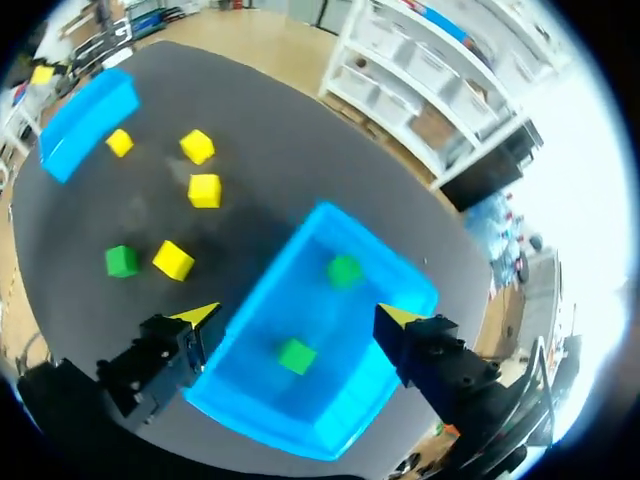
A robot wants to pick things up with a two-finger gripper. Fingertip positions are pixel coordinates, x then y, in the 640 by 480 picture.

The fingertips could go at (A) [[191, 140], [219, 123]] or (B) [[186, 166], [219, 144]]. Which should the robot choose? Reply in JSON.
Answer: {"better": "B", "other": "finger_hits_object"}

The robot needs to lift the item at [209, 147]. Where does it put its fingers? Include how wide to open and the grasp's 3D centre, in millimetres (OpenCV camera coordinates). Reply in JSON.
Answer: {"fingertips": [[183, 160], [213, 141]], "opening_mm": 52, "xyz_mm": [-152, -116, 252]}

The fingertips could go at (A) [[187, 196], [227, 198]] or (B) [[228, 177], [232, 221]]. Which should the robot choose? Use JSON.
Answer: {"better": "A", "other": "slips"}

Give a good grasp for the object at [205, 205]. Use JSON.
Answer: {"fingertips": [[187, 195], [228, 194]]}

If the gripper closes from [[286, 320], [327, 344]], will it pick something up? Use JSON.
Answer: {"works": false, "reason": "slips"}

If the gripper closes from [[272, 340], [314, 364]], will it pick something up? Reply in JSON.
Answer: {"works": true}

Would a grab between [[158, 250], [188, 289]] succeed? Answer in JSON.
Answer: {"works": true}

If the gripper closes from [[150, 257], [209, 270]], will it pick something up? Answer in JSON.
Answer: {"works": true}

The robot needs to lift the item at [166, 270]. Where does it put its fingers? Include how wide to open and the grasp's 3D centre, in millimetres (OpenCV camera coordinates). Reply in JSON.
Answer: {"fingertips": [[158, 270], [199, 254]], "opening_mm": 58, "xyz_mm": [-147, 33, 208]}

